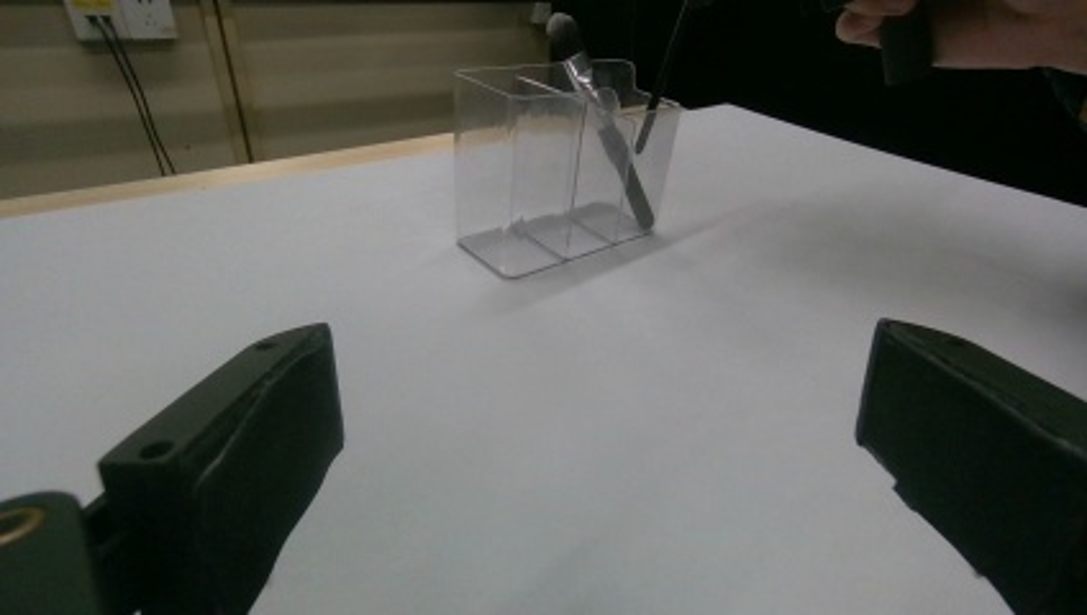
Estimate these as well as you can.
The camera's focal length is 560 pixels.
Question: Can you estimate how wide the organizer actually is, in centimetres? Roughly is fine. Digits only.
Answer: 13

